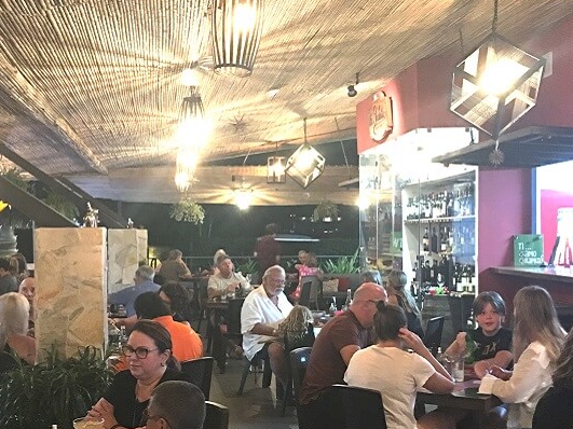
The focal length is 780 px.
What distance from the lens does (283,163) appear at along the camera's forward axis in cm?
1208

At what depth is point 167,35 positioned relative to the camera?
451 cm

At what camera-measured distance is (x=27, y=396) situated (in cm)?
380

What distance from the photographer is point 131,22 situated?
162 inches

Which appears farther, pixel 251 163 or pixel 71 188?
pixel 251 163

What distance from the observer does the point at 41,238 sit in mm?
4245

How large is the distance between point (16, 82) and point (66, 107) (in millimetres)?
1289

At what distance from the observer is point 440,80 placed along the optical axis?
8.15 meters

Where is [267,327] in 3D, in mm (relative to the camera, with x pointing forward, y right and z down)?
(7191, -181, 1040)

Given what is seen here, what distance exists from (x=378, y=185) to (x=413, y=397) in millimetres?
6156

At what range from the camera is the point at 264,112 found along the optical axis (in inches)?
352

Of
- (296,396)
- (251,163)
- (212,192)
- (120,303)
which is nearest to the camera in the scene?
(296,396)

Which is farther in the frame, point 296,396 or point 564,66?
point 564,66

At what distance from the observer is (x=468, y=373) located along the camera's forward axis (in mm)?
4844

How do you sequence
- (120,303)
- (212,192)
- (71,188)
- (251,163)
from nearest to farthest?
(120,303)
(71,188)
(212,192)
(251,163)

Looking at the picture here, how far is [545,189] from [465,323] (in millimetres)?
1661

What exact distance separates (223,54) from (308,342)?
4.11m

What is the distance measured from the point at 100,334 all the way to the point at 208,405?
48.9 inches

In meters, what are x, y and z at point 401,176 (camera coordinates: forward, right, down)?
(9.28, 1.36, -0.45)

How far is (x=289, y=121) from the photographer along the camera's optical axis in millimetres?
10295

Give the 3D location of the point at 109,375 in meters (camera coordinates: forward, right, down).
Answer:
(3.98, -0.91, 0.83)

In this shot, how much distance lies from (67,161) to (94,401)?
5.81 metres

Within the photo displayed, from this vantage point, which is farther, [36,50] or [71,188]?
[71,188]
